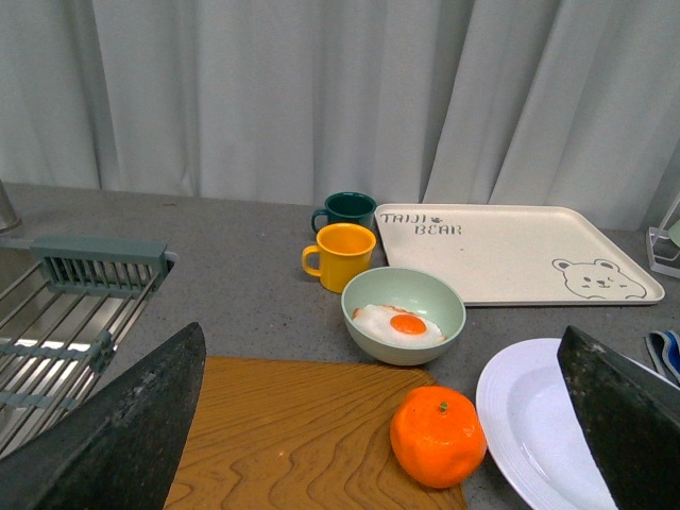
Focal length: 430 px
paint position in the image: No paint in this image.
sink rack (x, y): <64, 308>
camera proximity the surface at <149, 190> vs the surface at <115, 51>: The surface at <115, 51>.
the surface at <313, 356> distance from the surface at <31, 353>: 359 millimetres.
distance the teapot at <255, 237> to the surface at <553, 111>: Not in view.
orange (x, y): <438, 436>
